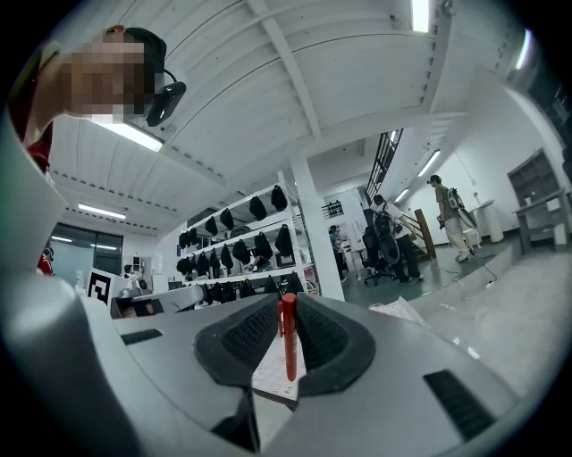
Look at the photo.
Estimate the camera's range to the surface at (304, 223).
5.6 feet

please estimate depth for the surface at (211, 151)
6.0 feet

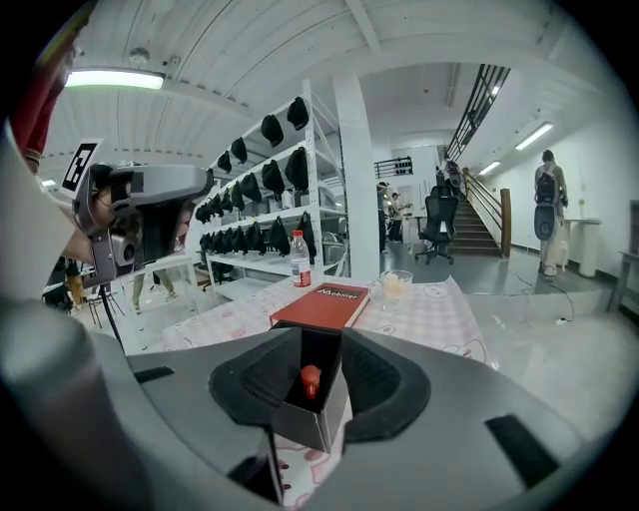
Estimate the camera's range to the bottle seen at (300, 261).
1.6 feet

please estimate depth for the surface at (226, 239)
4.5 feet

